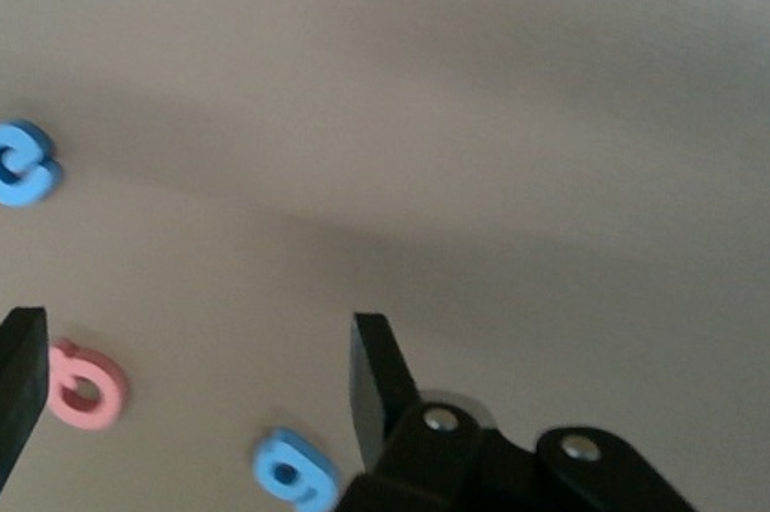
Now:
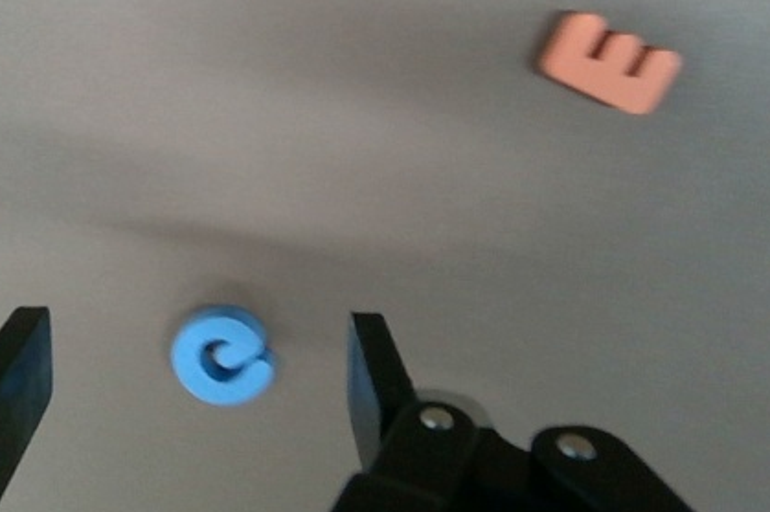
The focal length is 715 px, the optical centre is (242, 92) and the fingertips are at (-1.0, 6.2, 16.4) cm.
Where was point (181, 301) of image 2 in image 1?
out of view
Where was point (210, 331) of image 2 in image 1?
out of view
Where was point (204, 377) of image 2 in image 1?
out of view
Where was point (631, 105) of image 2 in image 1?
out of view
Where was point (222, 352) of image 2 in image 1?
[9, 157]
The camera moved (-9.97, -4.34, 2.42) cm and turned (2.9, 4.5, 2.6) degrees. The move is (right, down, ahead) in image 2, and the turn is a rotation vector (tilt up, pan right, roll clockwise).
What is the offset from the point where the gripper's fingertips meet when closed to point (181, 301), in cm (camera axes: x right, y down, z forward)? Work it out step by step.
Same point in image 1: out of view, so can't triangulate
Depth by eye ≈ 23.8 cm
Right of the camera = (x − centre x) × depth ÷ focal length = (181 − 242) × 23.8 ÷ 715 = -2.0 cm
Down from the camera = (y − centre y) × depth ÷ focal length = (301 − 92) × 23.8 ÷ 715 = 7.0 cm
Offset = (right, down, depth) − fingertips = (-2.0, 7.0, 23.8) − (-1.0, 6.2, 16.4) = (-1.0, 0.8, 7.4) cm
Would closing now pinch that exact spot? no
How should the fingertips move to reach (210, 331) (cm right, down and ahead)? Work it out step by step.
Same point in image 1: out of view, so can't triangulate
Depth by eye ≈ 23.1 cm
Right of the camera = (x − centre x) × depth ÷ focal length = (210 − 242) × 23.1 ÷ 715 = -1.0 cm
Down from the camera = (y − centre y) × depth ÷ focal length = (331 − 92) × 23.1 ÷ 715 = 7.7 cm
Offset = (right, down, depth) − fingertips = (-1.0, 7.7, 23.1) − (-1.0, 6.2, 16.4) = (0.0, 1.5, 6.7) cm
Would closing now pinch that exact spot? no
